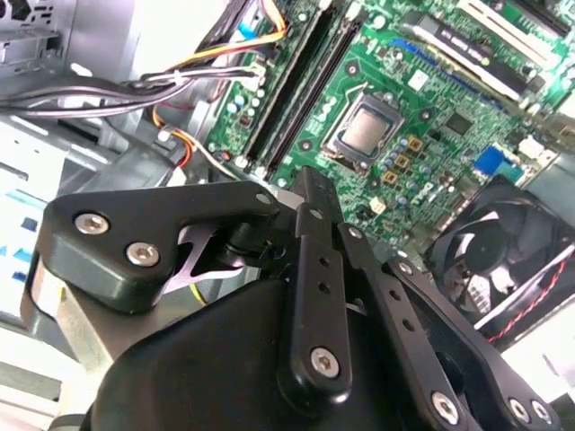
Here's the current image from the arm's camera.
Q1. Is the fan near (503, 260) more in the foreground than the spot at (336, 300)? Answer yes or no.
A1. no

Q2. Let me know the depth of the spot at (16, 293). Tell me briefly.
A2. Estimated at 22.0 cm.

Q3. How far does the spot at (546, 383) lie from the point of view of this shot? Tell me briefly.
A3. 50.0 cm, roughly.

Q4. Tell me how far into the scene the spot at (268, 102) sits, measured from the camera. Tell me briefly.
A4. Roughly 29.8 cm from the viewpoint.

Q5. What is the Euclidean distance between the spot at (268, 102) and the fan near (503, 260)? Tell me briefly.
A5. Best guess: 21.3 cm.

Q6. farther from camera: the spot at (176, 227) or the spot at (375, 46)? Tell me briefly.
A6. The spot at (375, 46) sits farther back.

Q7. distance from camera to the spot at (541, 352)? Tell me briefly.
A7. Somewhere near 21.8 cm.

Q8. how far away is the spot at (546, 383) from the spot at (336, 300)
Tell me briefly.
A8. My estimate is 59.3 cm.

